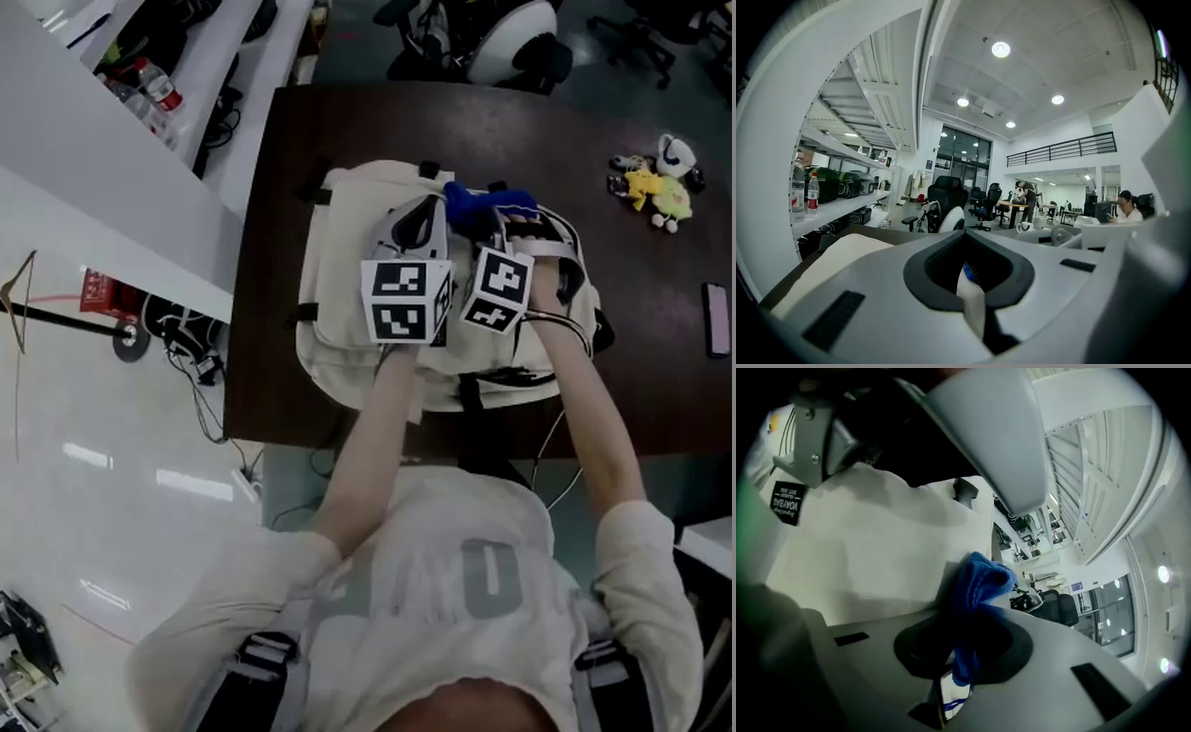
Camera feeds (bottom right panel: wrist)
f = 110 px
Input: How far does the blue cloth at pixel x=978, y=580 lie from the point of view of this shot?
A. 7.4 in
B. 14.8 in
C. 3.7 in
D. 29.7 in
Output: C
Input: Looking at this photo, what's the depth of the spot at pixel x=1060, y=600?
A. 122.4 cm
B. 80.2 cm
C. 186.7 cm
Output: B
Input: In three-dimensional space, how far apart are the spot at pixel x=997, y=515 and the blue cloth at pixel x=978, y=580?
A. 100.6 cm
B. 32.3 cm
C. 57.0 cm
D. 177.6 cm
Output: A
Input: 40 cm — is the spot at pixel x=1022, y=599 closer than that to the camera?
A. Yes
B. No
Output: B
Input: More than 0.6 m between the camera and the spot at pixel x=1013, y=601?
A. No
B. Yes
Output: B
